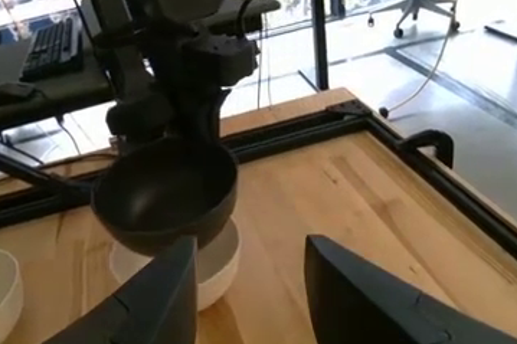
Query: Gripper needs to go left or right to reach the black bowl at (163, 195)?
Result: Left, as far as I can tell.
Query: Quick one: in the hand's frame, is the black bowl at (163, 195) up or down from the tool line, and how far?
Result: Shift 14.4cm down.
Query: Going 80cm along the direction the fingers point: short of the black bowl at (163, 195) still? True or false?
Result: False
